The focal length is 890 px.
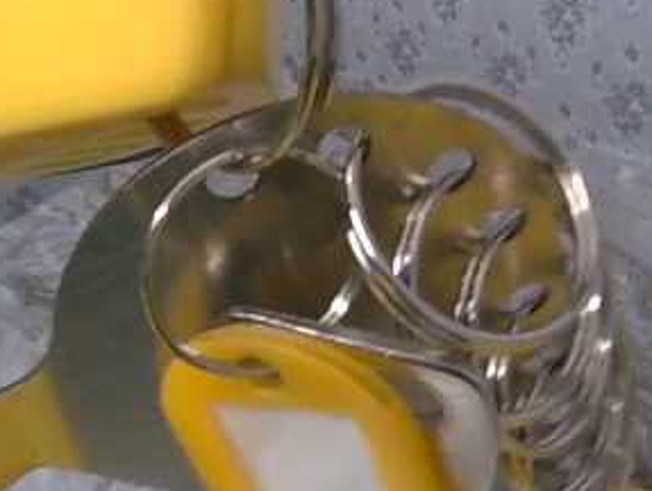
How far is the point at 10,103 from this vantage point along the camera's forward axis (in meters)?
0.062

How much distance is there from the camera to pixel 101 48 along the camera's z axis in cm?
6.0

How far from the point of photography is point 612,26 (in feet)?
2.165

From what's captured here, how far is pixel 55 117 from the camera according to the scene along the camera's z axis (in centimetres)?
6.2

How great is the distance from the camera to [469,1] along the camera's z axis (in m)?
0.744

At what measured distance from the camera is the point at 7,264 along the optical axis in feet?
2.326

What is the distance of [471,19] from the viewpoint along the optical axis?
75.3 centimetres

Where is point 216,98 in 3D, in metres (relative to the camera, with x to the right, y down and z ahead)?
(-0.008, -0.011, 0.063)

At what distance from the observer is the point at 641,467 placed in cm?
46.5

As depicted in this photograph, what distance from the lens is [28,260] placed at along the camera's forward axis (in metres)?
0.710
